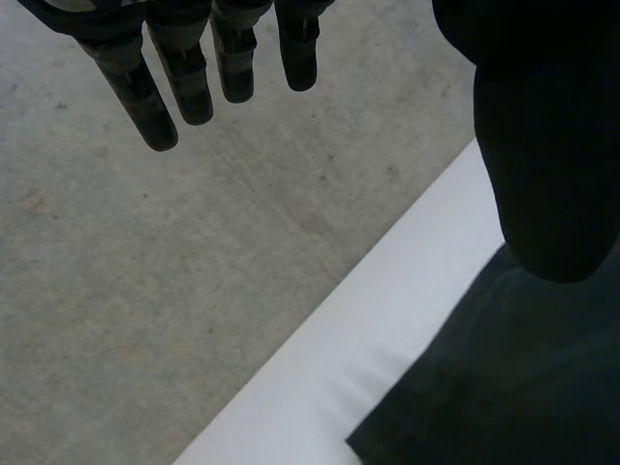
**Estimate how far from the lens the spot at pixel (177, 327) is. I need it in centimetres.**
57.6 centimeters

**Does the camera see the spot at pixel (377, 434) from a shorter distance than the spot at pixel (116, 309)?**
yes

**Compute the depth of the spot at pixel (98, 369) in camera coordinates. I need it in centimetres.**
54.0 centimeters

